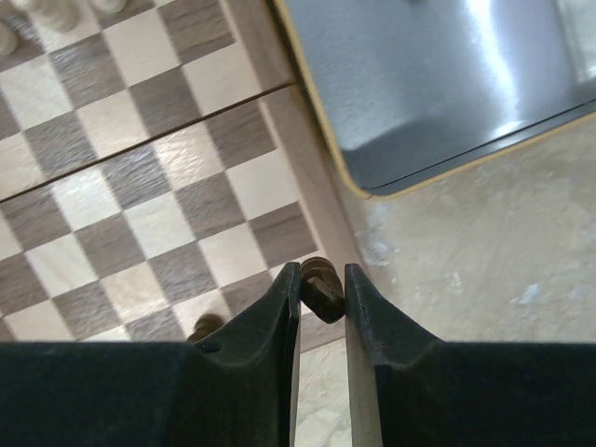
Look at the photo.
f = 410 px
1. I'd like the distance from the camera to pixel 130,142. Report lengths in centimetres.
22.1
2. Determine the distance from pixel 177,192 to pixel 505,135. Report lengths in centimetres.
19.1
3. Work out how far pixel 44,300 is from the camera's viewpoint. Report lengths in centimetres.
23.9
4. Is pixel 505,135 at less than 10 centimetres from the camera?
No
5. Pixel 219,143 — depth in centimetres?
21.9
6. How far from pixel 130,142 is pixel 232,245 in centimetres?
7.6
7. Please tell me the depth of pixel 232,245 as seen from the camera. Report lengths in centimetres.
22.9
